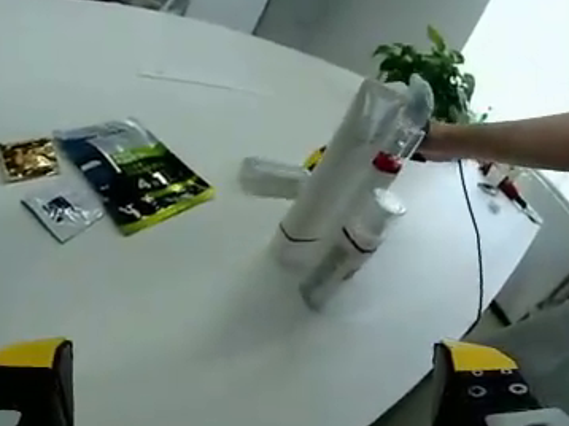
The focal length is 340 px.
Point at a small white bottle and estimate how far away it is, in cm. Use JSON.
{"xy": [355, 242], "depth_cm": 24.5}
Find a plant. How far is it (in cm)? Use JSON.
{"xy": [401, 61], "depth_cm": 98.8}
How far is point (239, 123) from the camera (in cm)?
52.3
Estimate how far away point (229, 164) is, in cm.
41.9
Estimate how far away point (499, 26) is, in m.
1.788
